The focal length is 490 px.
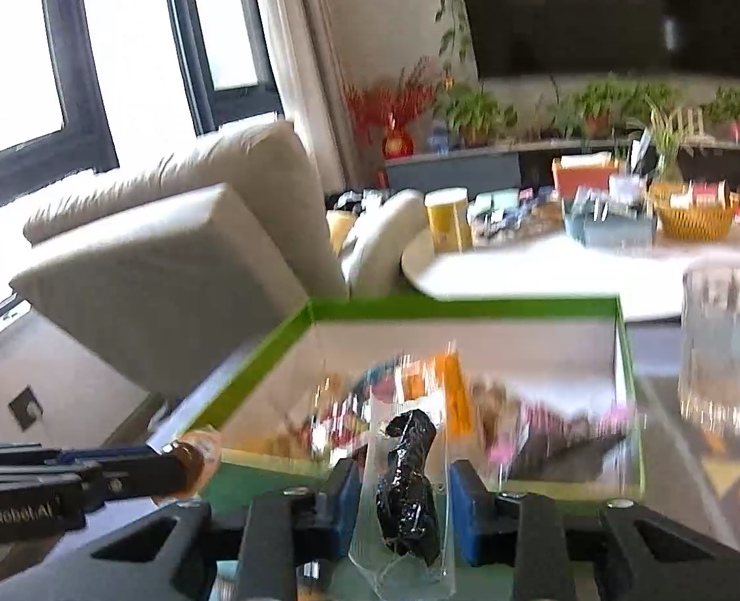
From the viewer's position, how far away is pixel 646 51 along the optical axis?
1893 mm

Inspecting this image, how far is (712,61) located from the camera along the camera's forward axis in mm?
1768

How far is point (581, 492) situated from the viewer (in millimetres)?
184

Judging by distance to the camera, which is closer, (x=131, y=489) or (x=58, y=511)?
(x=58, y=511)

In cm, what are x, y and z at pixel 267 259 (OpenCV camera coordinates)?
(-13.9, -5.8, 65.0)

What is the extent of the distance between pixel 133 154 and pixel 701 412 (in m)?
1.79

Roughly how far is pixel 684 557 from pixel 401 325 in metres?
0.36

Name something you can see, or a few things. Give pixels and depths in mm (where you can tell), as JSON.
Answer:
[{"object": "glass mug", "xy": [738, 349]}, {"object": "box", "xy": [464, 307], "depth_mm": 396}]

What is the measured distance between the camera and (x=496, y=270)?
0.84m

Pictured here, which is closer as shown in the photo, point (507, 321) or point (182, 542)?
point (182, 542)

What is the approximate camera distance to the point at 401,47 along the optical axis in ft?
7.63

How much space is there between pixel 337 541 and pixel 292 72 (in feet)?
7.95

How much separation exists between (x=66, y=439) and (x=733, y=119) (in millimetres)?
3026

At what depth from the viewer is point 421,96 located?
2.35 metres

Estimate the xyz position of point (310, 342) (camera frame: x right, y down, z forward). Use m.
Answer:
(-0.055, 0.038, 0.449)

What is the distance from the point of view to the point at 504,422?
0.991ft

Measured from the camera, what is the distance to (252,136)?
0.63m

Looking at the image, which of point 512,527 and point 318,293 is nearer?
point 512,527
